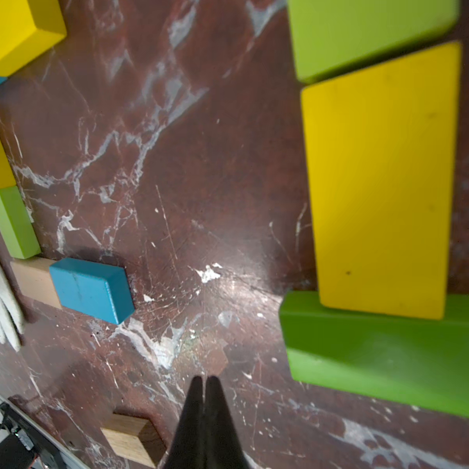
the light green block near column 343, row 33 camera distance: 5.9 centimeters
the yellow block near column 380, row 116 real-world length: 6.0 centimeters
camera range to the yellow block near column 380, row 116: 6.1 centimeters
